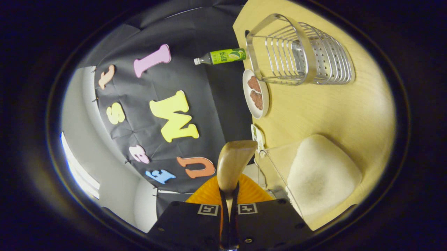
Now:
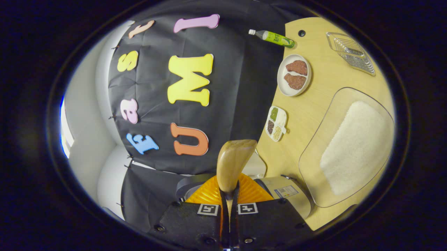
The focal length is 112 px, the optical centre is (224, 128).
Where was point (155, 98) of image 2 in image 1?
[155, 141]
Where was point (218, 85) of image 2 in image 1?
[199, 117]
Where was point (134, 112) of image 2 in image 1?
[144, 155]
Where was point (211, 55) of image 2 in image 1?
[181, 91]
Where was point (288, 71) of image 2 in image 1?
[251, 89]
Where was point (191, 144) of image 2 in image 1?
[200, 169]
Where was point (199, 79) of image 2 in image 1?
[182, 117]
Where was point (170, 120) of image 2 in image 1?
[175, 155]
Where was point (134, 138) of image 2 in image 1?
[152, 174]
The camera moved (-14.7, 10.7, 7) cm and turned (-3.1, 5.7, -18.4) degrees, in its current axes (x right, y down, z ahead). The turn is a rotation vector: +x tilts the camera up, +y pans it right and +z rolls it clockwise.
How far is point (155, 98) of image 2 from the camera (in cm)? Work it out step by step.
In image 1: (155, 141)
Lens distortion: too large to triangulate
Depth ≈ 60.5 cm
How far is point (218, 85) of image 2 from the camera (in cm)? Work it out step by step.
In image 1: (199, 117)
Lens distortion: too large to triangulate
Depth ≈ 56.3 cm
